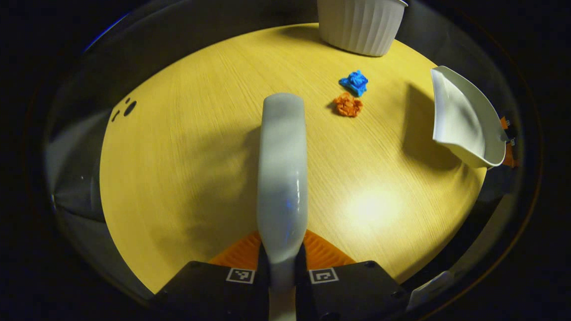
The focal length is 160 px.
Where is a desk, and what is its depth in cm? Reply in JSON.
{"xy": [185, 150], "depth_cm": 19.0}
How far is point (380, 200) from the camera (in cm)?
14.5
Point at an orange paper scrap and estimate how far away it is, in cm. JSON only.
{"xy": [348, 105], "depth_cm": 17.1}
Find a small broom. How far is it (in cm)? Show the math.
Location: (282, 165)
Endpoints: (256, 213), (307, 213)
Apparent span = 307 - 256 = 51 px
Physical span ≈ 3.5 cm
Distance from the camera = focal length · physical span / apparent span = 160 · 3.5 / 51 = 11.0 cm
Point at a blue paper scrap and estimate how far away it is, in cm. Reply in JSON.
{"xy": [354, 83], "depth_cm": 18.9}
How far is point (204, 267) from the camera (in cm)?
6.1
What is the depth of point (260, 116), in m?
0.197
